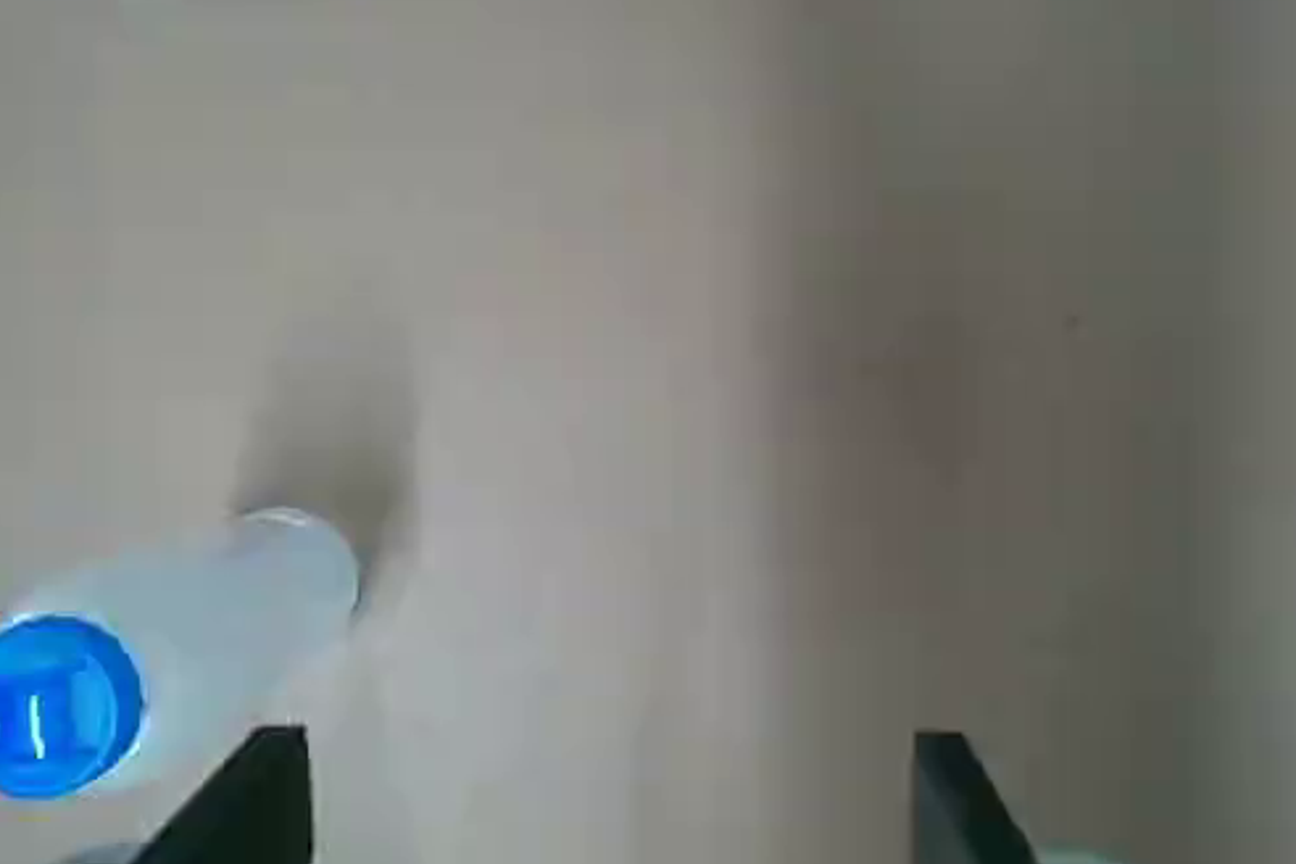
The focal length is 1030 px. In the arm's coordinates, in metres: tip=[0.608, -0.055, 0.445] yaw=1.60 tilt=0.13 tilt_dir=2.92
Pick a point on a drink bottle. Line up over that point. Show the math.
Drink bottle: pixel (143, 651)
Going straight down, the gripper lands at: (645, 503)
Gap right in the image ≈ -0.184 m
Gap up in the image ≈ -0.037 m
Image right, in the arm's axes = (cos(yaw), sin(yaw)) = (cos(1.60), sin(1.60)) = (-0.029, 1.000)
Image up, in the arm's axes = (-sin(yaw), cos(yaw)) = (-1.000, -0.029)
Move = gap right × image right + gap up × image up = -0.184 × (-0.029, 1.000) + (-0.037) × (-1.000, -0.029) = (0.042, -0.183) m
Goal = tip + move = (0.608, -0.055) + (0.042, -0.183) = (0.650, -0.238) m
Length of the move = √(0.042² + (-0.183)²) = 0.188 m
Lined up already (within 0.02 m)? 0.188 ≥ 0.02, so no
